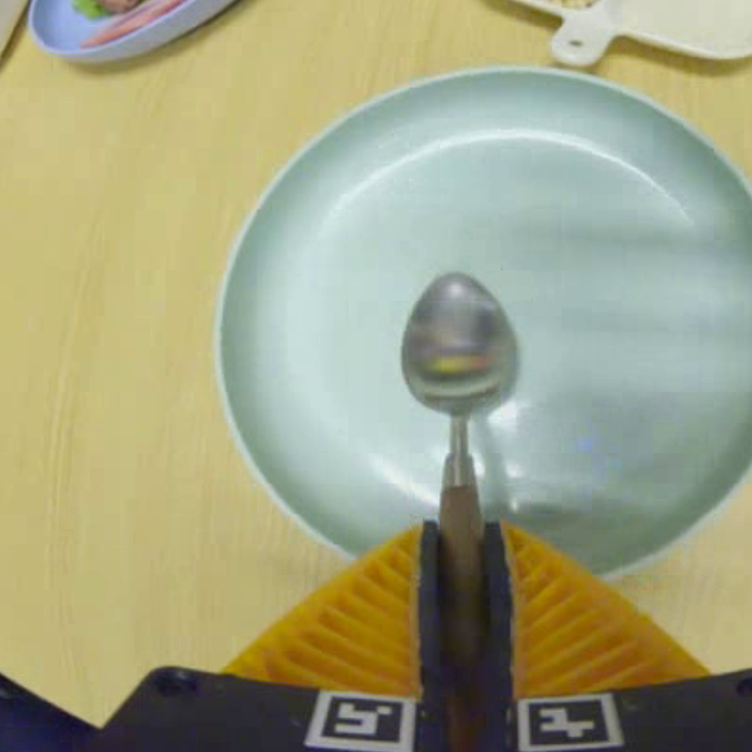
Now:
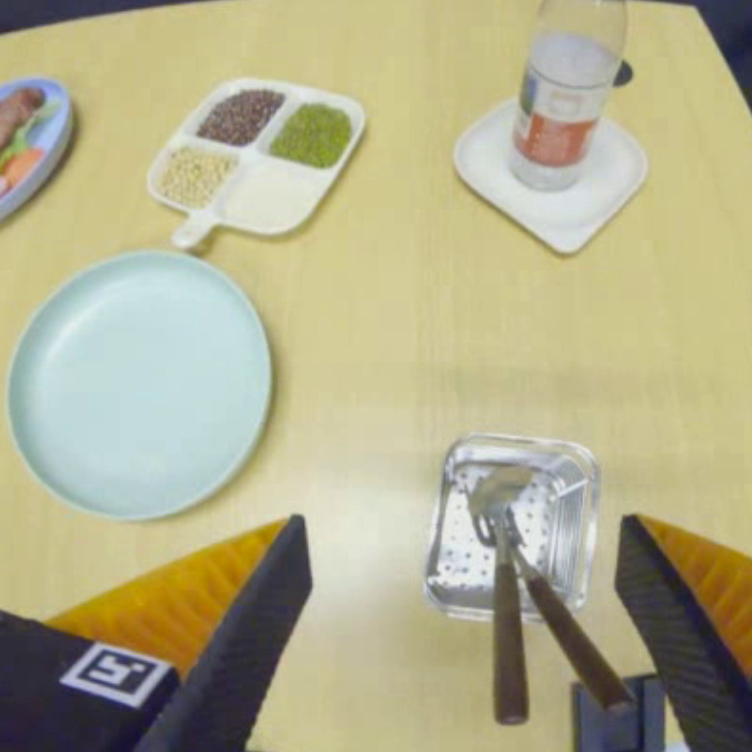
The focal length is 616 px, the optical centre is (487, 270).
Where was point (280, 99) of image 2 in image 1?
out of view
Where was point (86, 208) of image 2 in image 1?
[350, 9]
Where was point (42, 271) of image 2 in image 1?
[273, 104]
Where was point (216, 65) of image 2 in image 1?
out of view
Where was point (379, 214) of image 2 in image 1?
out of view
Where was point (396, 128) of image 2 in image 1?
out of view
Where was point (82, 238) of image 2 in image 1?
[350, 52]
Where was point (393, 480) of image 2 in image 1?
out of view
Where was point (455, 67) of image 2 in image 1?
out of view
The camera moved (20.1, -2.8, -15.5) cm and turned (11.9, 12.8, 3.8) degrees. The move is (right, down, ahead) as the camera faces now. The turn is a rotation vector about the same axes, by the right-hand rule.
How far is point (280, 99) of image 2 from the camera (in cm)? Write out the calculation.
Match in image 1: out of view, so can't triangulate
Depth ≈ 51.4 cm
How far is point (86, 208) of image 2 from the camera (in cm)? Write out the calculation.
Match in image 1: (350, 9)
Lens distortion: too large to triangulate
Depth ≈ 44.9 cm
